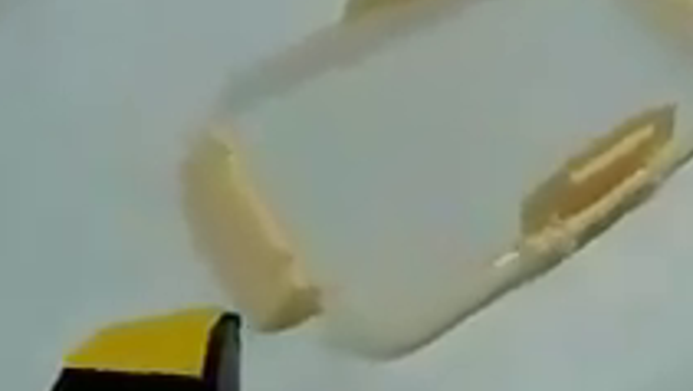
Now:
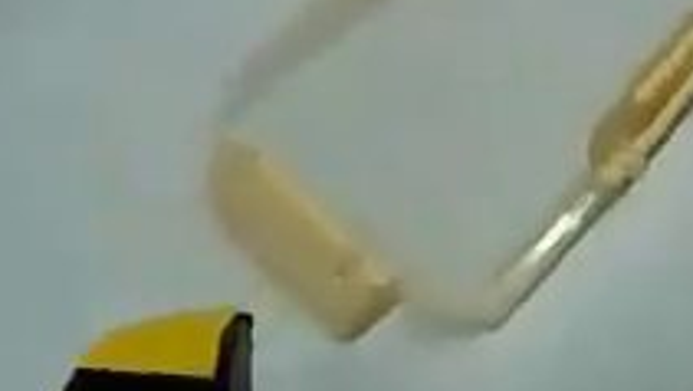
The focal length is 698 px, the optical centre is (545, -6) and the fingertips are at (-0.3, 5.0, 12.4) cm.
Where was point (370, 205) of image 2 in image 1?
[312, 219]
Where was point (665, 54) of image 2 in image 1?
[609, 145]
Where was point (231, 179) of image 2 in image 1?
[201, 167]
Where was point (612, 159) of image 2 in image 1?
[543, 231]
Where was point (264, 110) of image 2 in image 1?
[245, 120]
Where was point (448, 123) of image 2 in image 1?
[405, 166]
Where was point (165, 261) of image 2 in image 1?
[127, 230]
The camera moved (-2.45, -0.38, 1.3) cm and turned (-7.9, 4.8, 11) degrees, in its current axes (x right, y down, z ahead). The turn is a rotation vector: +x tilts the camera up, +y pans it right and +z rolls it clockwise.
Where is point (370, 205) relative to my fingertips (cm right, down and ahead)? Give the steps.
In image 1: (312, 219)
Lens distortion: significant, but it mostly cancels in the depth
Without the rotation = (312, 219) rotated by (7.9, -4.8, -11) degrees = (294, 167)
Disparity in x = 294 - 370 = -76 px
Pixels from centre = 294 - 545 = -251 px
Depth = (focal length * move right - pixels from centre * move ahead) / disparity = (698 * (-2.45) - (-251) * 1.3) / (-76) = (-1710.1 - (-326.3)) / (-76) = -1383.8 / (-76) = 18.2 cm
Right of the camera: about -4.8 cm
Down from the camera: about 5.8 cm
From the fingertips = (right, down, depth) - fingertips = (-4.8, 5.8, 18.2) - (-0.3, 5.0, 12.4) = (-4.5, 0.8, 5.8) cm
If I closed now, would that point be between the fingertips? no
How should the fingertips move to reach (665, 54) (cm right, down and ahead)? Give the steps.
In image 1: (609, 145)
Lens distortion: small
Without the rotation = (609, 145) rotated by (7.9, -4.8, -11) degrees = (568, 38)
Disparity in x = 568 - 665 = -97 px
Pixels from centre = 568 - 545 = 23 px
Depth = (focal length * move right - pixels from centre * move ahead) / disparity = (698 * (-2.45) - 23 * 1.3) / (-97) = (-1710.1 - 29.9) / (-97) = -1740 / (-97) = 17.9 cm
Right of the camera = (x - centre x) * depth / focal length = (665 - 545) * 17.9 / 698 = 3.1 cm
Down from the camera = (y - centre y) * depth / focal length = (54 - (-6)) * 17.9 / 698 = 1.5 cm
From the fingertips = (right, down, depth) - fingertips = (3.1, 1.5, 17.9) - (-0.3, 5.0, 12.4) = (3.4, -3.5, 5.5) cm
If I closed now, would that point be between the fingertips? no
